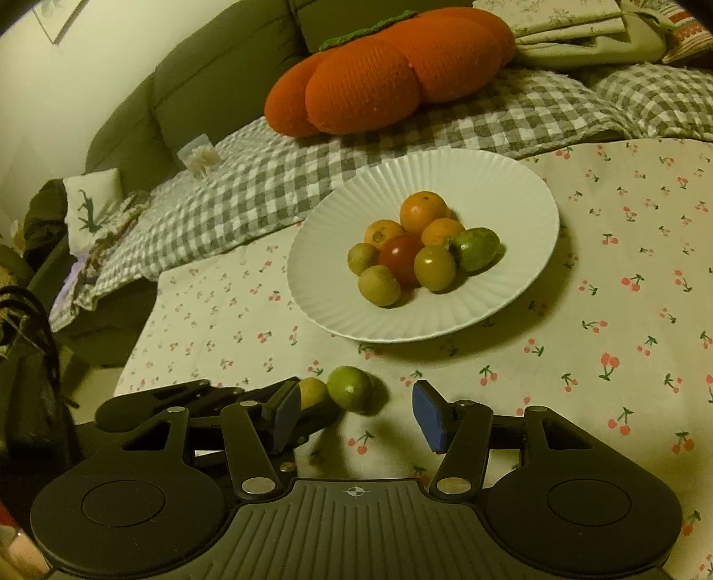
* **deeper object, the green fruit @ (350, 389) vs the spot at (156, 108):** The spot at (156, 108)
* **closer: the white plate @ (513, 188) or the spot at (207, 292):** The white plate @ (513, 188)
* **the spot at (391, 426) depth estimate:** 19 cm
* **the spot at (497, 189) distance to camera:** 24 cm
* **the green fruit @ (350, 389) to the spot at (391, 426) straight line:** 3 cm
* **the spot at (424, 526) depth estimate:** 5 cm
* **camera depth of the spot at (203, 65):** 72 cm
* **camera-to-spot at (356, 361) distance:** 23 cm
